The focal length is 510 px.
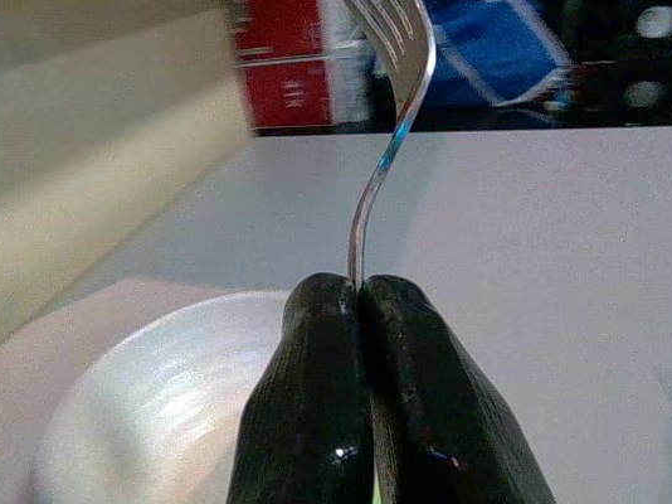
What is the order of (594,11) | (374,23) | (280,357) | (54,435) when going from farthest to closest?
(594,11), (54,435), (374,23), (280,357)

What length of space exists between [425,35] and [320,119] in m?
0.684

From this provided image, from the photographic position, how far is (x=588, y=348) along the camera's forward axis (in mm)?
306

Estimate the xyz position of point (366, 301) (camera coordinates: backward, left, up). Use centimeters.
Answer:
(-9.1, -0.5, -0.9)

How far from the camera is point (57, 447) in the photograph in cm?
21.3

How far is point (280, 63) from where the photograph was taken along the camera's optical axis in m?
0.752

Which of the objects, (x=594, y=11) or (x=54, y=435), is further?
(x=594, y=11)

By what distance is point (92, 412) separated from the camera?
23.6cm

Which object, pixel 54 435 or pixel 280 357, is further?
pixel 54 435

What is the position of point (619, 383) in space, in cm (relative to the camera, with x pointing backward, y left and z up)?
(-28.0, -15.2, -7.0)

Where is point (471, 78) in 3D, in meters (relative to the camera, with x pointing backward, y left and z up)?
(-0.717, -0.186, 0.238)

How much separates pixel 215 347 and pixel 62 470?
0.302 ft

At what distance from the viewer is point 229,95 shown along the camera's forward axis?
76.5cm

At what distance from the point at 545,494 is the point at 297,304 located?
1.72 inches

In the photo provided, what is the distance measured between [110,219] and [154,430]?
34.2cm

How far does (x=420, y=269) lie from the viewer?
15.79 inches

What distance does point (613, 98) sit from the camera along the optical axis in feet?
2.854

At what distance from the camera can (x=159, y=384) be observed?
26.1 centimetres

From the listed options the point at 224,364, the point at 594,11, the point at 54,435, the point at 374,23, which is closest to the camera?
the point at 374,23

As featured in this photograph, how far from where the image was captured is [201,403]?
0.879 feet

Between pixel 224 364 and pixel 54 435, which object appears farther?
pixel 224 364

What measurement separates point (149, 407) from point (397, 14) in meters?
0.223

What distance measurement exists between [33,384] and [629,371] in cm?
37.6
